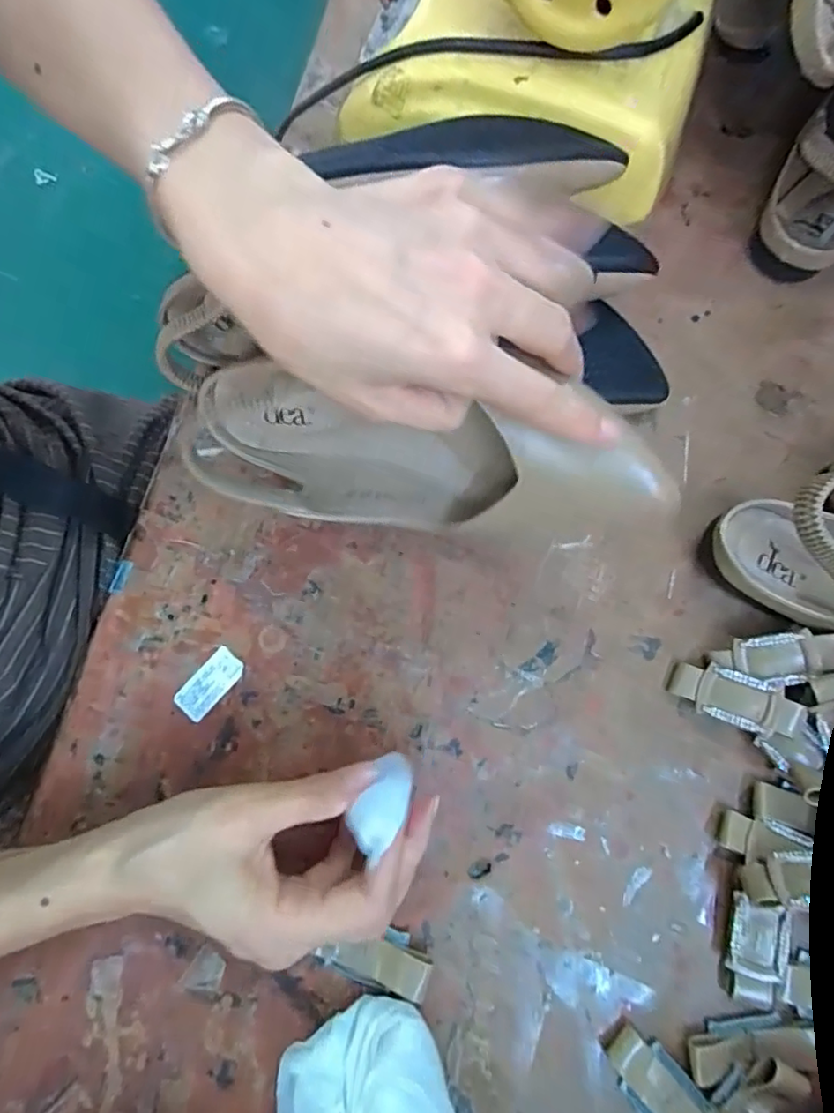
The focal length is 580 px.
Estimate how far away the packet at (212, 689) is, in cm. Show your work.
Edge pixels: (236, 656), (182, 713)
Actual span ≈ 4.4 cm
Span in the image = √((236 − 182)² + (713 − 656)²) = 79 px
Distance = focal length × actual span / span in the image = 580 × 4.4 / 79 = 32.3 cm
